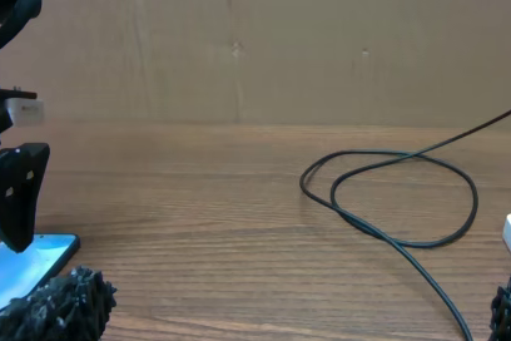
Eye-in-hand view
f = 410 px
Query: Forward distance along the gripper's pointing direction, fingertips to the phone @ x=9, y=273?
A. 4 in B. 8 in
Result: B
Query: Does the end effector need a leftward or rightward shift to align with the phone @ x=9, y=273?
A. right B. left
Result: B
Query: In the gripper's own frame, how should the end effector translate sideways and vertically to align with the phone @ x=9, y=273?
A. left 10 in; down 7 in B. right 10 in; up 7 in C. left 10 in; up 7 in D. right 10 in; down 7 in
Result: A
